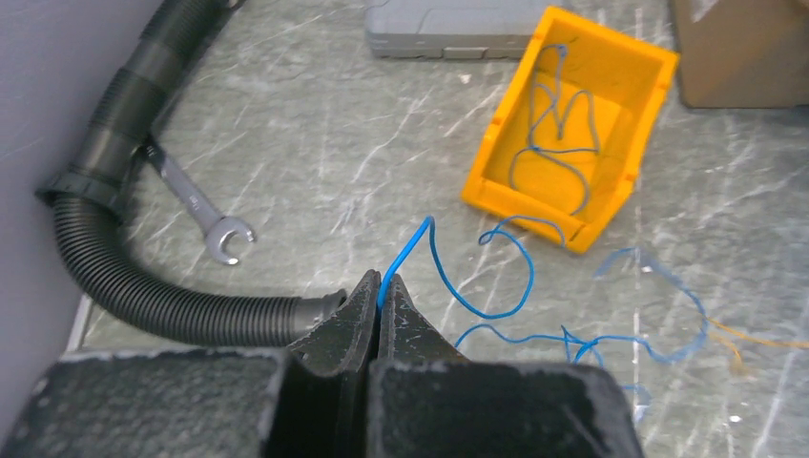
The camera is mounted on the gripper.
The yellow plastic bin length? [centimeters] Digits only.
17.2
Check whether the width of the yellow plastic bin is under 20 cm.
Yes
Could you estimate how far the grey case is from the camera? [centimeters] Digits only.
39.1
